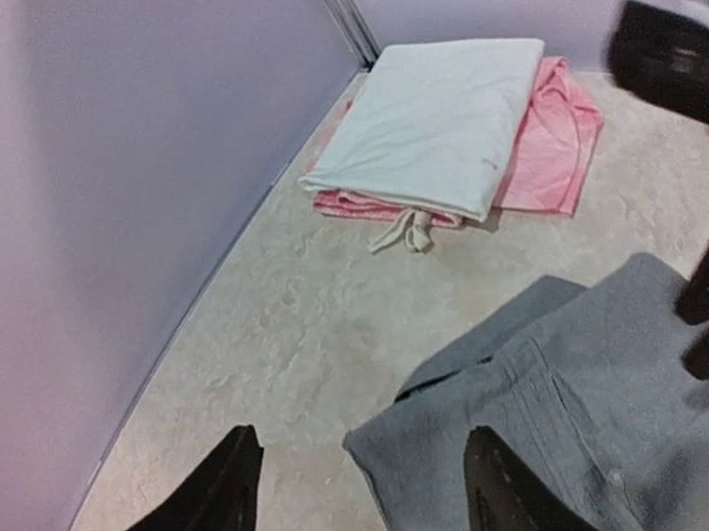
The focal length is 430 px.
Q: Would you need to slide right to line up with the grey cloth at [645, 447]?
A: Yes.
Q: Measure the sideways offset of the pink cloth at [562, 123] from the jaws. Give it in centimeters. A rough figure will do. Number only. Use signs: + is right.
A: 21
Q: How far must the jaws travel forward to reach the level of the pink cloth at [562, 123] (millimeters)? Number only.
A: 354
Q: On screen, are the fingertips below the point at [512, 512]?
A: No.
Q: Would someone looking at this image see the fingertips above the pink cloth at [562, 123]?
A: No.
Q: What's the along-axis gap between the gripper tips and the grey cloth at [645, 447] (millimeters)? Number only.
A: 56
